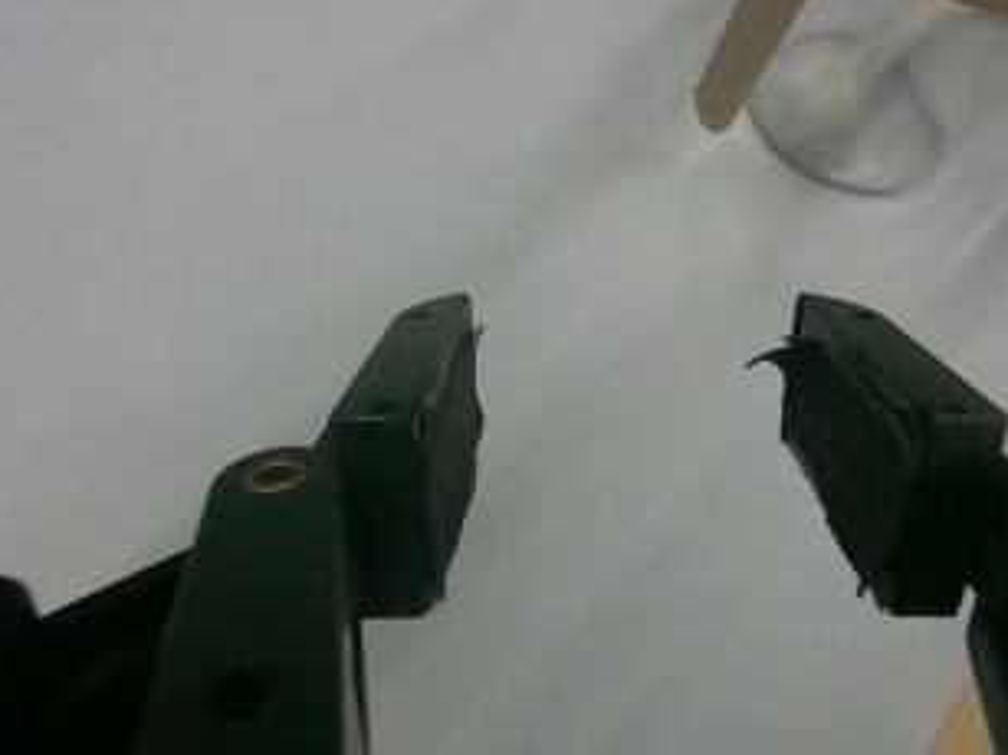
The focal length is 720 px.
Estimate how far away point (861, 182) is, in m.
0.244
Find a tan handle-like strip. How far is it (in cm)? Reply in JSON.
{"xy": [766, 24], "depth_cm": 19.2}
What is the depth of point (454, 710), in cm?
16.4
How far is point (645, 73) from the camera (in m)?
0.250
